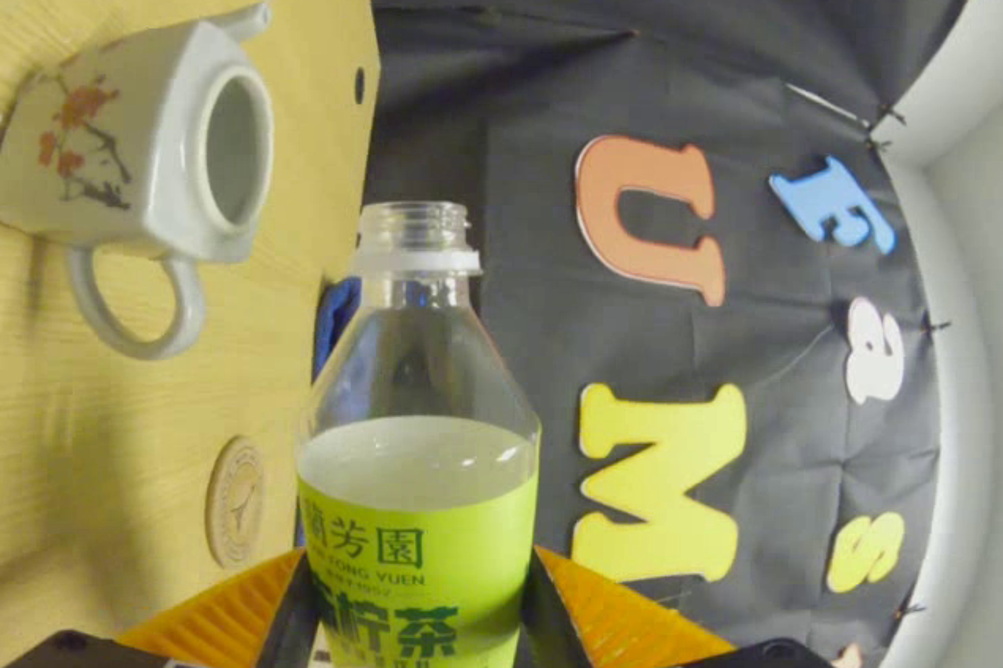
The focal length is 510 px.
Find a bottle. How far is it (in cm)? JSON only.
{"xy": [422, 424], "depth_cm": 10.5}
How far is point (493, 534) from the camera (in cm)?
10.3
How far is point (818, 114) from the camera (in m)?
0.943
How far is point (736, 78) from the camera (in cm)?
91.8
